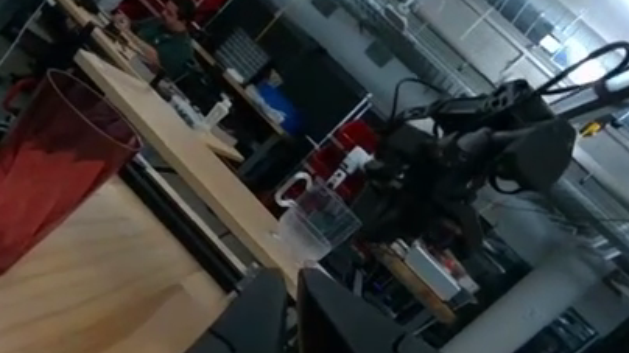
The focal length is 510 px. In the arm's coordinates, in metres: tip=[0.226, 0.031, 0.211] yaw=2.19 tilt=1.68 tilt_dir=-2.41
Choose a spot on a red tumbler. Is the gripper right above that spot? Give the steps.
Red tumbler: at (67, 143)
Going straight down, the gripper lands: below the picture
Offset right in the picture ≈ -0.108 m
Offset up in the picture ≈ 0.261 m
Picture right, in the arm's axes = (cos(yaw), sin(yaw)) = (cos(2.19), sin(2.19)) = (-0.580, 0.814)
Picture up, in the arm's axes = (-sin(yaw), cos(yaw)) = (-0.814, -0.580)
Move = offset right × picture right + offset up × picture up = -0.108 × (-0.580, 0.814) + 0.261 × (-0.814, -0.580) = (-0.150, -0.239) m
Goal = tip + move = (0.226, 0.031) + (-0.150, -0.239) = (0.076, -0.208) m
Length of the move = √((-0.150)² + (-0.239)²) = 0.282 m
Lined up (within 0.02 m)? 0.282 ≥ 0.02, so no
